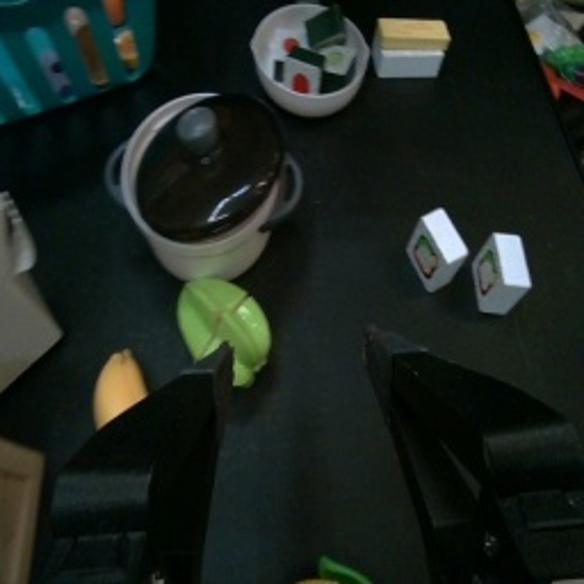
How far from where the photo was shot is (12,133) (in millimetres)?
344

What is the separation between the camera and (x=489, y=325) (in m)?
0.292

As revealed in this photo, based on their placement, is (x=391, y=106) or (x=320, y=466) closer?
(x=320, y=466)

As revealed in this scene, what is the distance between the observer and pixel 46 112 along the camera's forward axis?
35.5 cm

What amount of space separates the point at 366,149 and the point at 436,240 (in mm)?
113

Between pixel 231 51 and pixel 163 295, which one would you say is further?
pixel 231 51

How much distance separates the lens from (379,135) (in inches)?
14.03

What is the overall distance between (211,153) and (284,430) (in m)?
0.153

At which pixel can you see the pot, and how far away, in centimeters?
(206, 183), 24.0 centimeters

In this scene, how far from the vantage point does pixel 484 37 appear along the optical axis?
423 millimetres

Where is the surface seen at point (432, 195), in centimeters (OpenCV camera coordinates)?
(13.0, -7.0, 33.5)

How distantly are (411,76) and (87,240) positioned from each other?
35.3 cm

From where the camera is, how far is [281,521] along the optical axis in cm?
23.6

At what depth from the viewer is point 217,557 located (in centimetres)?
22.7

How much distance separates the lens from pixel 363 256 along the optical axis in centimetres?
30.7

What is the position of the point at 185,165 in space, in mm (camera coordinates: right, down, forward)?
(-74, -67, 246)

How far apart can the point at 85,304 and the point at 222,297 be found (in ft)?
0.403
